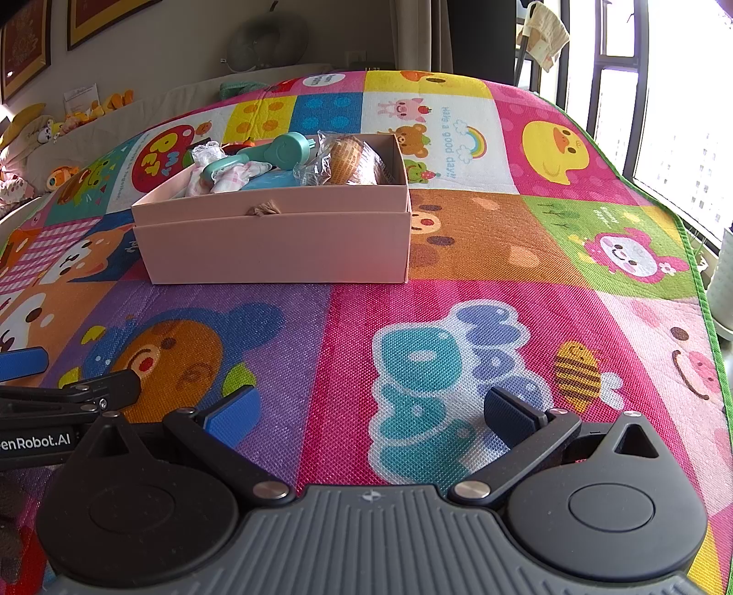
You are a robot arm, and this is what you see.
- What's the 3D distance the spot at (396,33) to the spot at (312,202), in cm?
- 81.6 centimeters
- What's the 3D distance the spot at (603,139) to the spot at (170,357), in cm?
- 320.9 centimeters
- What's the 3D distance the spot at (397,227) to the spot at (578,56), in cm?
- 352.0 centimeters
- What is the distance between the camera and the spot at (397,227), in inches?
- 7.9 inches
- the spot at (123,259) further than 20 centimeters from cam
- yes
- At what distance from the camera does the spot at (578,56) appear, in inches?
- 81.0 inches
